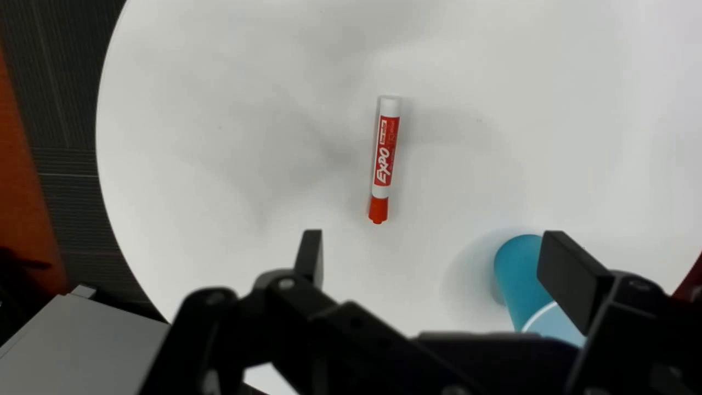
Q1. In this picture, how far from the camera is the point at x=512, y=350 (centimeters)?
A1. 9.1 centimeters

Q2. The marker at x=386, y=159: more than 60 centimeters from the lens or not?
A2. nope

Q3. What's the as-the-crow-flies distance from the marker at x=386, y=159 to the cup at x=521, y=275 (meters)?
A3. 0.162 meters

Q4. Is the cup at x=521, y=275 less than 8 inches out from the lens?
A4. nope

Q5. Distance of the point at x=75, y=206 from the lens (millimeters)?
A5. 1140 millimeters

